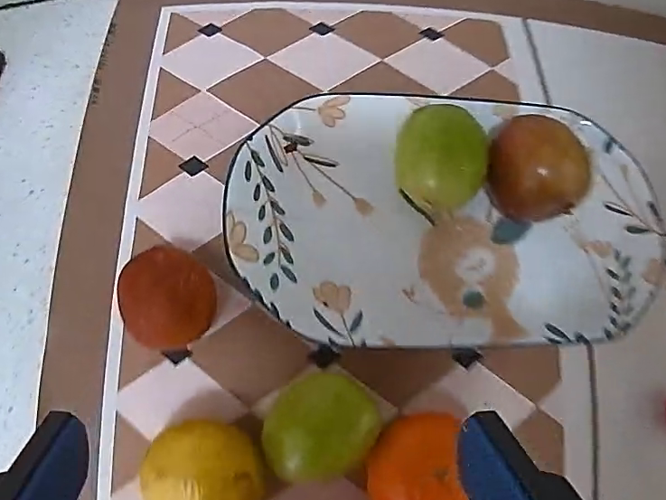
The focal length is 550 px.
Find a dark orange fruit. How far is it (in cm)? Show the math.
Location: (167, 296)
Edge pixels: (124, 265), (205, 333)
Span in the image = √((205 − 124)² + (333 − 265)²) = 106 px
Physical span ≈ 5.5 cm
Depth = focal length × physical span ÷ span in the image = 550 × 5.5 ÷ 106 = 28.5 cm
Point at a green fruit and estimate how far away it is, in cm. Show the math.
Location: (323, 427)
Edge pixels: (276, 475), (362, 383)
Span in the image = √((362 − 276)² + (475 − 383)²) = 126 px
Physical span ≈ 6.1 cm
Depth = focal length × physical span ÷ span in the image = 550 × 6.1 ÷ 126 = 26.6 cm
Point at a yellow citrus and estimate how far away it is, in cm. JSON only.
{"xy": [203, 479], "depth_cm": 23.4}
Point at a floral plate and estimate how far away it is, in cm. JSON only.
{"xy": [330, 285], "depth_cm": 31.2}
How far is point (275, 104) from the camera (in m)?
0.364
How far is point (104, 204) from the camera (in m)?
0.344
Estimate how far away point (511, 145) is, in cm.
28.2
